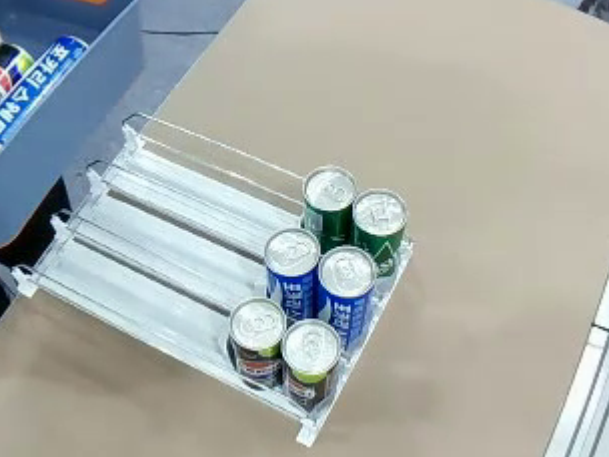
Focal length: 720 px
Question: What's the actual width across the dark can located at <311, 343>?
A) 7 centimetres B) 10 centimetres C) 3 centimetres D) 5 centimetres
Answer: D)

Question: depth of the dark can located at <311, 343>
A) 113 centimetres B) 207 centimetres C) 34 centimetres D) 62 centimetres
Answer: D)

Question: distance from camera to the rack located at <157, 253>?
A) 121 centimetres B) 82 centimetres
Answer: B)

